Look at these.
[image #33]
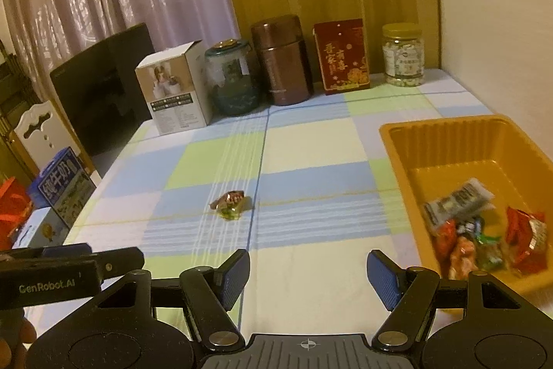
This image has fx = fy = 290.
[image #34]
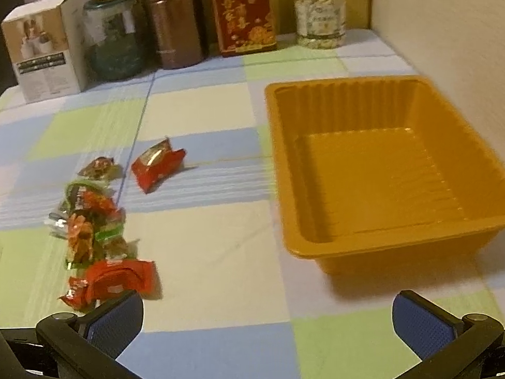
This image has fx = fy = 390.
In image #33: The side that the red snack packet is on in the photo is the right.
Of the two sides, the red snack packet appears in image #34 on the left.
